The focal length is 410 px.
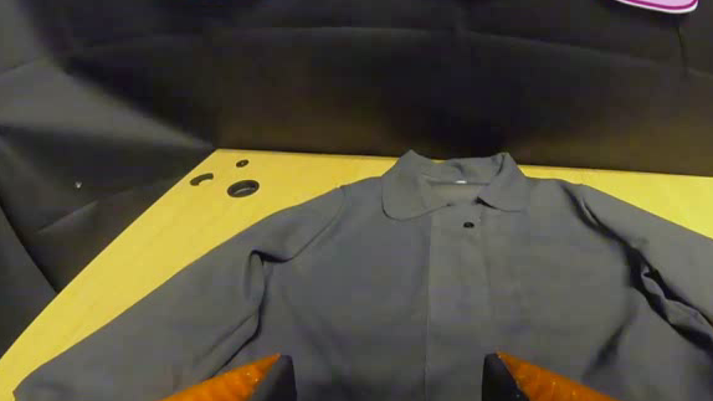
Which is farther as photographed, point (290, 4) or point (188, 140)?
point (188, 140)

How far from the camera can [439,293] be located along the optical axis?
0.40 meters

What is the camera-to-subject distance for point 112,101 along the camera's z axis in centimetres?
65.9

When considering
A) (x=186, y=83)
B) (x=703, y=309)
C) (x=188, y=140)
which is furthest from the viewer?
(x=188, y=140)

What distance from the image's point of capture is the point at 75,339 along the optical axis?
348 millimetres

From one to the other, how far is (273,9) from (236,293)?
409 mm

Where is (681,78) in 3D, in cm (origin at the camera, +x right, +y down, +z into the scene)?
(44.8, -19.1, 39.2)

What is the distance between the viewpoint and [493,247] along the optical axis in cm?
45.5

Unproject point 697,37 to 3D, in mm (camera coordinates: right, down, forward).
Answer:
(445, -243, 336)

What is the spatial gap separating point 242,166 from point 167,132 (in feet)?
0.64

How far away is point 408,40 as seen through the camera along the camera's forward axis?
0.47m

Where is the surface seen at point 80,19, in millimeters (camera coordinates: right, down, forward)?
(-521, -367, 528)

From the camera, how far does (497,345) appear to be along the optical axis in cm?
32.1

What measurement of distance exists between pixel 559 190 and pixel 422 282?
0.28 m

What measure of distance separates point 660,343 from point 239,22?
66.7 cm

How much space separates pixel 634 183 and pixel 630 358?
39.4 centimetres

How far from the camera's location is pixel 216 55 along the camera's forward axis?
0.56m

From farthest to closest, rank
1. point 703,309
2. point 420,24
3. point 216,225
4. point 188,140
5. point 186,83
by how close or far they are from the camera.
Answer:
point 188,140, point 186,83, point 216,225, point 420,24, point 703,309

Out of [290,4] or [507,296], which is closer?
[507,296]

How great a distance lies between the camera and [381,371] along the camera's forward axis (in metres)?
0.32

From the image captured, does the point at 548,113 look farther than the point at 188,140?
No

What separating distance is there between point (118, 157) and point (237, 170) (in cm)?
28.3

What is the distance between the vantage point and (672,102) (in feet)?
1.40
